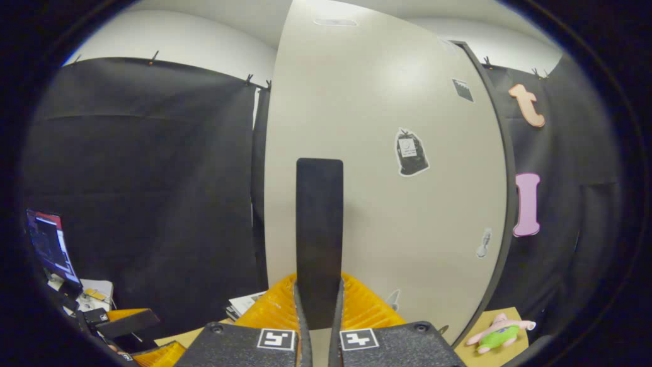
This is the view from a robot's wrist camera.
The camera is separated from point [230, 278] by 21.9 in.
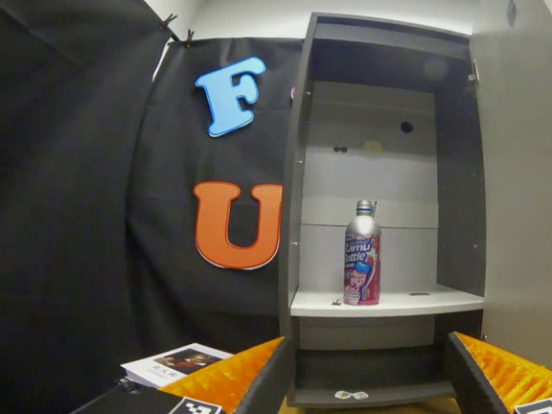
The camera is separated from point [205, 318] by 36.6 in.
